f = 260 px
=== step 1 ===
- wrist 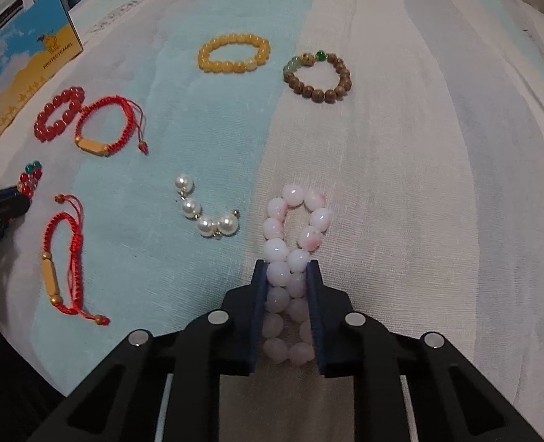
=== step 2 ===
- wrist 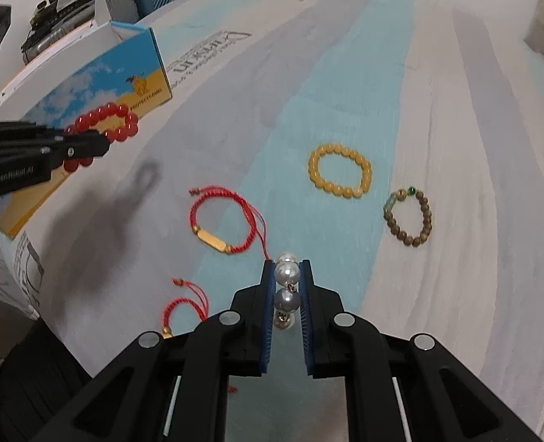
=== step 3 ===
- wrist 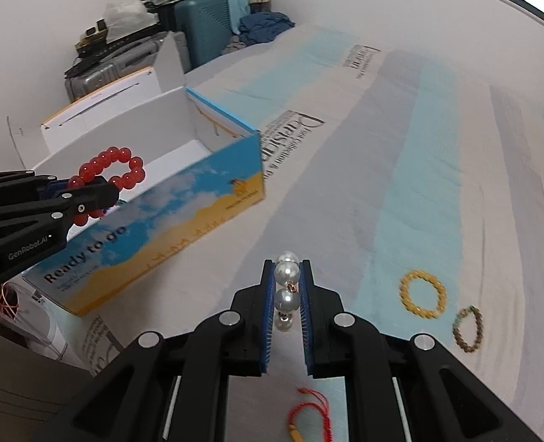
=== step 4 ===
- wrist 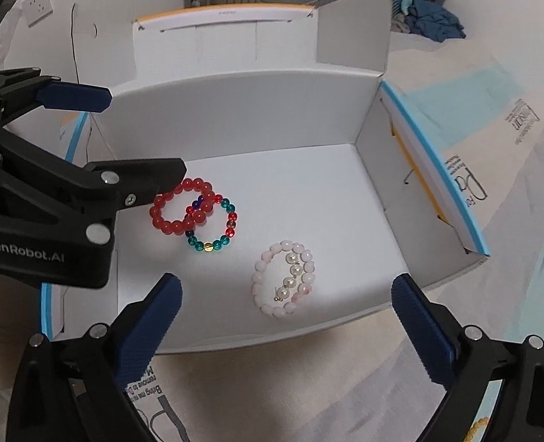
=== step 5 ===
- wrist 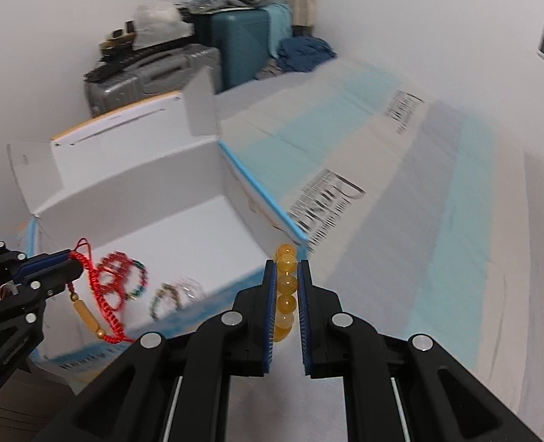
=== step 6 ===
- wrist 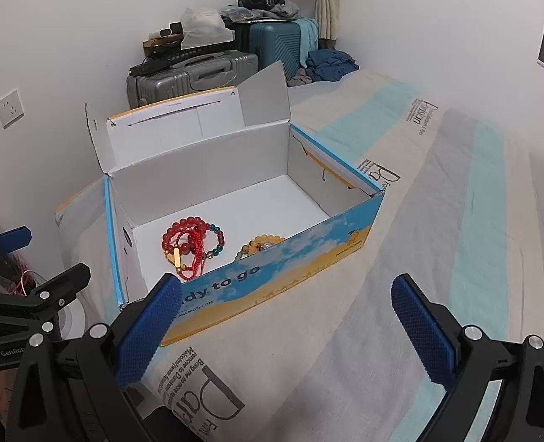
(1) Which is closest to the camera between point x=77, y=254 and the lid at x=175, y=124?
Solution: point x=77, y=254
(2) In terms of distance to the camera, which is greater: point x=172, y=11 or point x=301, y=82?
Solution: point x=301, y=82
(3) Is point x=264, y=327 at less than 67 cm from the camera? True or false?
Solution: true
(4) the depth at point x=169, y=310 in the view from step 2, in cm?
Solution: about 20.5 cm
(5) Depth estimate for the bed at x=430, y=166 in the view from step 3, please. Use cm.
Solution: about 44.4 cm
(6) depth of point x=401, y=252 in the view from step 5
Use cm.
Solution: about 41.3 cm
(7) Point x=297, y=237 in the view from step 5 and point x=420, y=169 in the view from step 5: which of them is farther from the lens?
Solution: point x=420, y=169 in the view from step 5
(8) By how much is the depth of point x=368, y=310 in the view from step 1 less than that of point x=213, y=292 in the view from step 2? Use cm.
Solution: 9.5 cm
